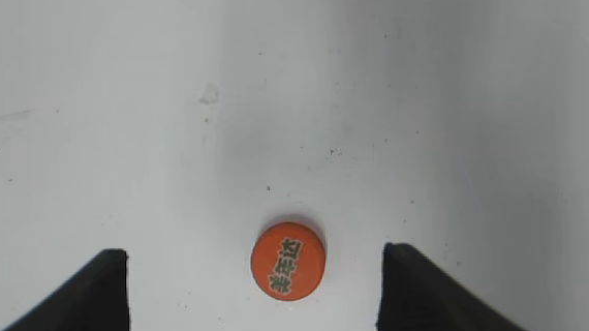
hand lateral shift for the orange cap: 1.4cm right
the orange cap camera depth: 19.7cm
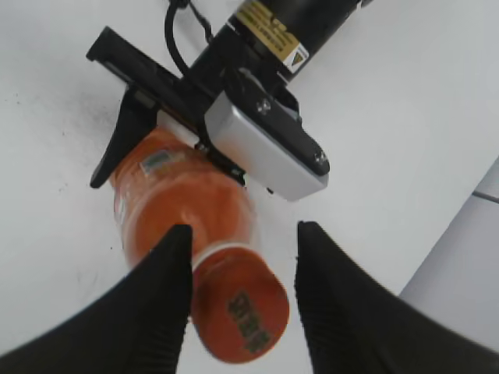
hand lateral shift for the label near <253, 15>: 0.6cm right
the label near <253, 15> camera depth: 22.2cm
